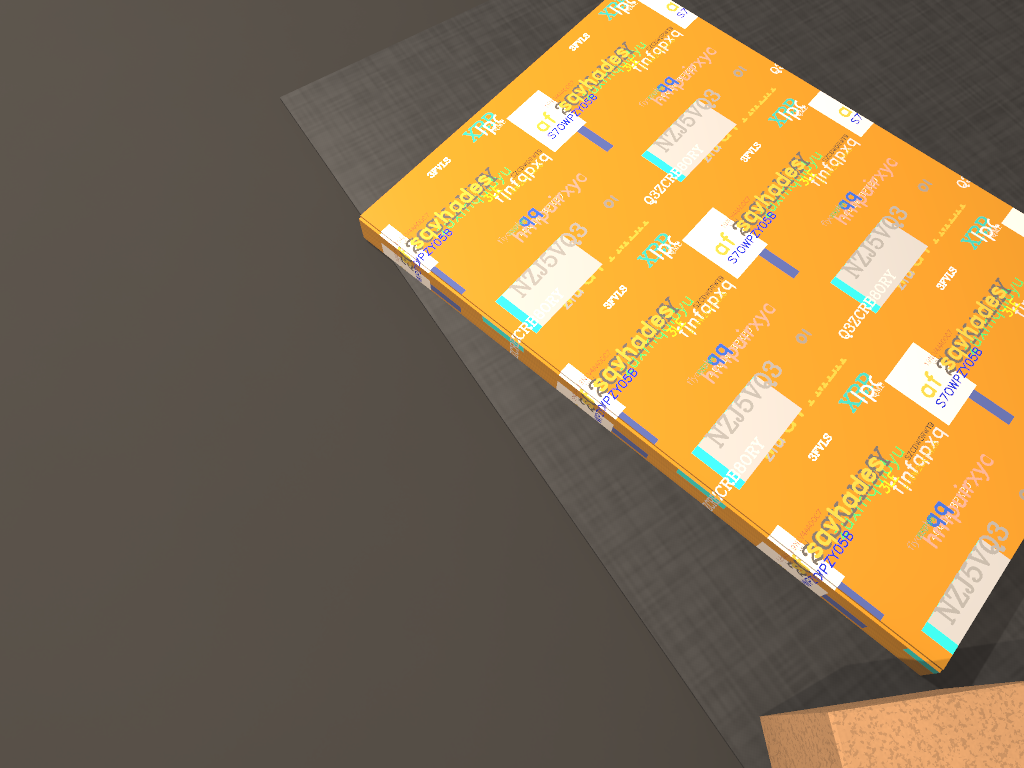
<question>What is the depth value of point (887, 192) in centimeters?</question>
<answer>In this image, the depth of point (887, 192) is roughly 30 centimeters.</answer>
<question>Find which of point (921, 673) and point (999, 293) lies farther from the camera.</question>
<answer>Checking point (921, 673) against point (999, 293), the farther from the camera turns out to be point (999, 293).</answer>
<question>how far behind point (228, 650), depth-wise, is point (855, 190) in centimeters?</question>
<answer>The depth gap between point (228, 650) and the farther point (855, 190) is 5 centimeters.</answer>
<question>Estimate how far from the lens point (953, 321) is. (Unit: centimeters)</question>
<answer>The camera's distance to point (953, 321) comes out to 28 centimeters.</answer>
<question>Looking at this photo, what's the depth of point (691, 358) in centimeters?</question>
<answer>The camera's distance to point (691, 358) comes out to 27 centimeters.</answer>
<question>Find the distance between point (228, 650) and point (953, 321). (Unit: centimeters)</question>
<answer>Taking depth into account, point (228, 650) and point (953, 321) are 26 centimeters apart.</answer>
